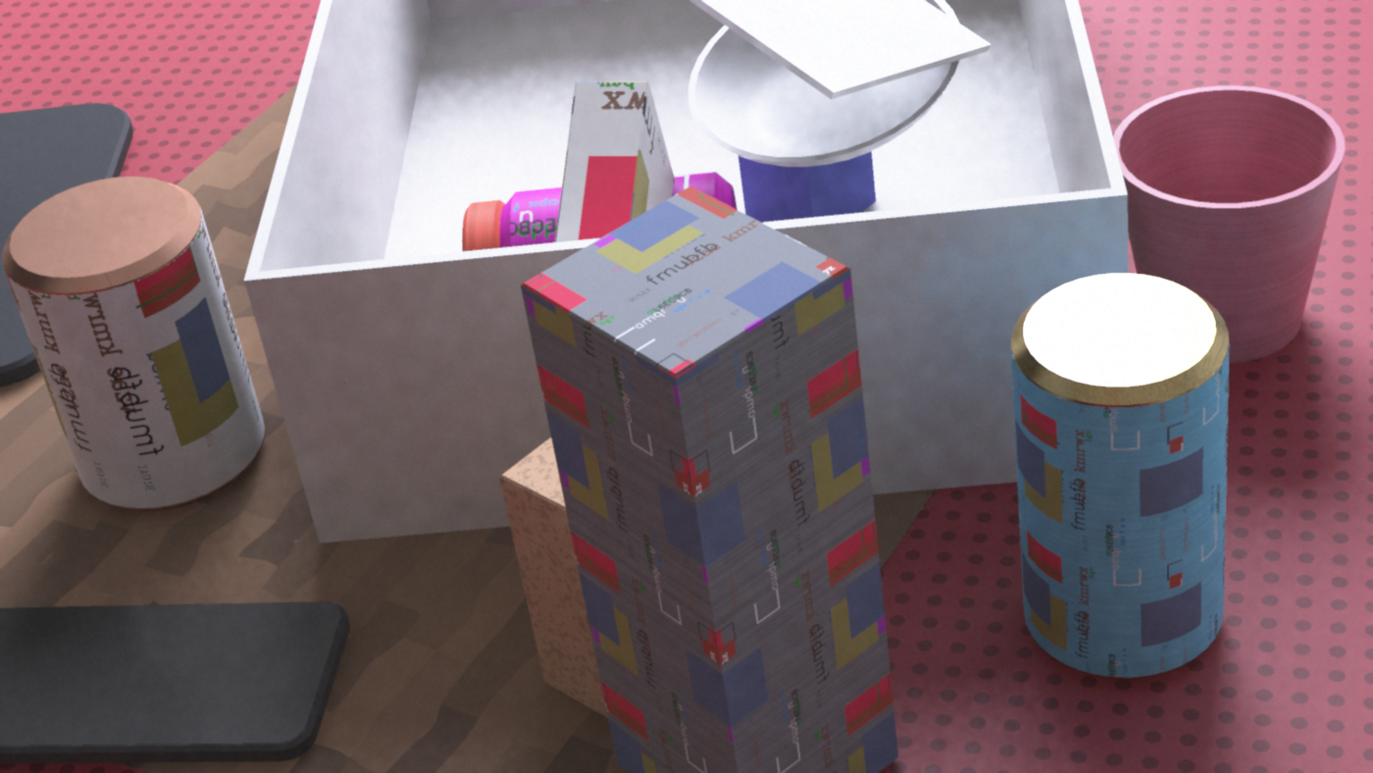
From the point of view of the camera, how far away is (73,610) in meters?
0.854

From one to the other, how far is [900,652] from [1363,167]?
34.1cm

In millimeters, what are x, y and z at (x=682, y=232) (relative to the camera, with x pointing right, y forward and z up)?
(-1, 665, 43)

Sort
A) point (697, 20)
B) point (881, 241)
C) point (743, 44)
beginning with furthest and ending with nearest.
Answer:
point (697, 20)
point (743, 44)
point (881, 241)

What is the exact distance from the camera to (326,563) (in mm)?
871

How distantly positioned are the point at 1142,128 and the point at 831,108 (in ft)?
0.461

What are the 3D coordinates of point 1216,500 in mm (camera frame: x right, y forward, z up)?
(166, 742, -36)

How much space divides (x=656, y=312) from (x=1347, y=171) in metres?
0.462

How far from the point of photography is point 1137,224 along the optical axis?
87.7 cm

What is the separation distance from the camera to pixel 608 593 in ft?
2.335

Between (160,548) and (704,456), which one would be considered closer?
(704,456)

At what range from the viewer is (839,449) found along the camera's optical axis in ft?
2.206

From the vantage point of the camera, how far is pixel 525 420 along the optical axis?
84.4 cm

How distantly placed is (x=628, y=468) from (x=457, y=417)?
0.195m

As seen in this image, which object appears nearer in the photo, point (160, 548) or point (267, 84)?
point (160, 548)

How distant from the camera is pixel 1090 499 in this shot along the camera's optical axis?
0.727 meters

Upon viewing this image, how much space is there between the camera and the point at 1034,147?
1030 millimetres
